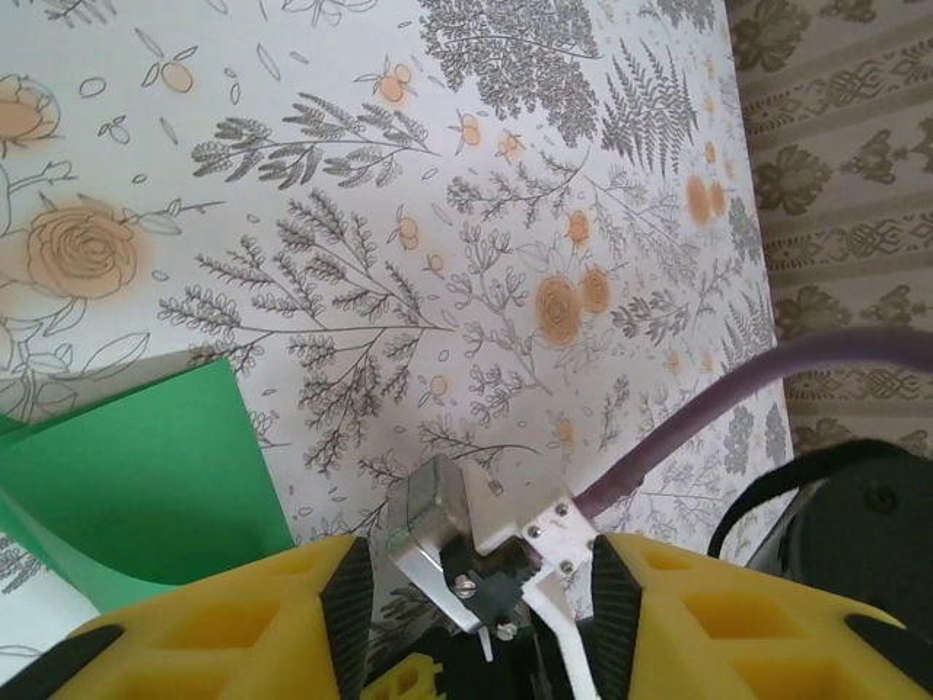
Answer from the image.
would 4.7 in of forward travel leave the gripper short of the green sheet seen at [140, 495]
True or false?
Answer: false
How far should you strafe to line up with the green sheet seen at [140, 495], in inches? Reply in plain English.
Answer: 3.9 in left to line up with the green sheet seen at [140, 495].
